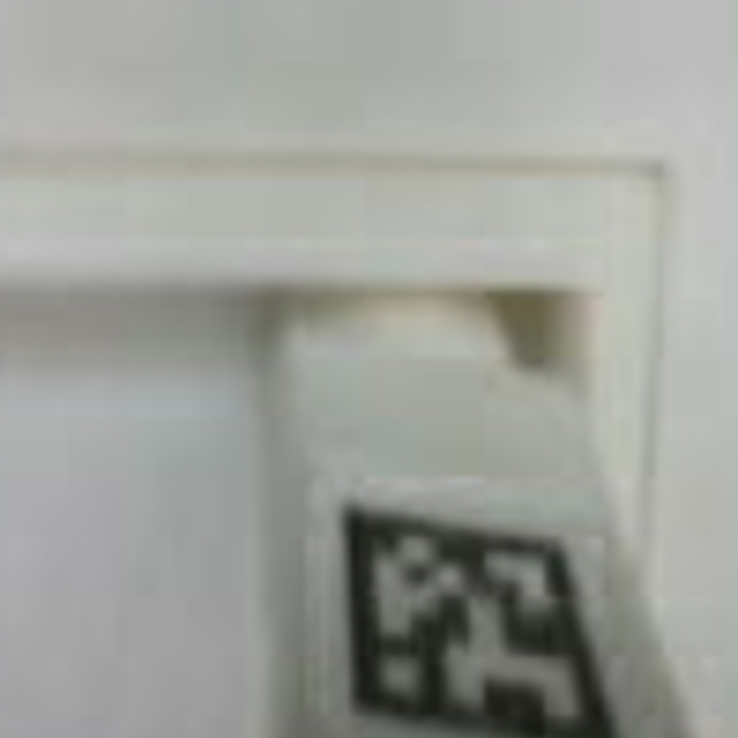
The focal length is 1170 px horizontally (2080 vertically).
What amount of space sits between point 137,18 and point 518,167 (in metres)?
0.039

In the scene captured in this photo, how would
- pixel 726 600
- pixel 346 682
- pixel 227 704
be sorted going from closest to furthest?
pixel 346 682 < pixel 726 600 < pixel 227 704

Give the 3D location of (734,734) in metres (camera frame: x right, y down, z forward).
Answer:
(0.041, 0.023, 0.133)

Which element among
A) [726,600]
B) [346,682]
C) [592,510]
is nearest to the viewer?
[346,682]

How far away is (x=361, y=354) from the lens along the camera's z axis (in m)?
0.123

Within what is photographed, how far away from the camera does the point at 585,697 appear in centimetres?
9.1

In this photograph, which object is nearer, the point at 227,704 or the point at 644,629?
the point at 644,629

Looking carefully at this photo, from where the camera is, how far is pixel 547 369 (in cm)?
12.7

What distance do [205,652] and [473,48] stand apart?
0.213 feet

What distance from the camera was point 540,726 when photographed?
0.087 m

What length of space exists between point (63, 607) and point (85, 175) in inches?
1.90

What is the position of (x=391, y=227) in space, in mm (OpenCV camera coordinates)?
(2, -8, 120)

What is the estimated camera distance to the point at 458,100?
0.118 meters

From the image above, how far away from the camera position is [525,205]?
12.0cm

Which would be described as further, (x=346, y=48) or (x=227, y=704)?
(x=227, y=704)

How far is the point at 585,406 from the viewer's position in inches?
4.86

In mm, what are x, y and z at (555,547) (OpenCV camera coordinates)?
(17, 9, 104)

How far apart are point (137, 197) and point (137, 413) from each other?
0.114ft

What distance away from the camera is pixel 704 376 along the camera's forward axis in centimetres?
12.4

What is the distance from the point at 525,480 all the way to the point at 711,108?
0.098 feet

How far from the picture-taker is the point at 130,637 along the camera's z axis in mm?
156

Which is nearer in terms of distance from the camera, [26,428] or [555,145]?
[555,145]

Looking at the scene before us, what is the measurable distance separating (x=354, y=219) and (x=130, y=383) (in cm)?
4.2
